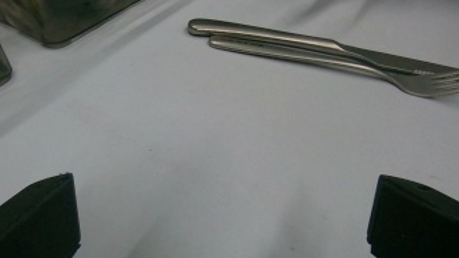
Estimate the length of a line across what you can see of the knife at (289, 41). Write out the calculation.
Actual size ≈ 19.2 cm
Edge pixels: (188, 23), (446, 71)
Size in pixels = √((446 - 188)² + (71 - 23)²) = 262 px
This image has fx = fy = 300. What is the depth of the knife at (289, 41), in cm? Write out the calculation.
Distance from the camera = focal length × actual size / size in pixels = 300 × 19.2 / 262 = 22.0 cm
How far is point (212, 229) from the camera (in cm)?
13.1
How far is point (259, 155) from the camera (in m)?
0.158
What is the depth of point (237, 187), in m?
0.145
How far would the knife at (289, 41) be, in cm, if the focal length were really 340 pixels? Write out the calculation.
Distance from the camera = focal length × actual size / size in pixels = 340 × 19.2 / 262 = 24.9 cm
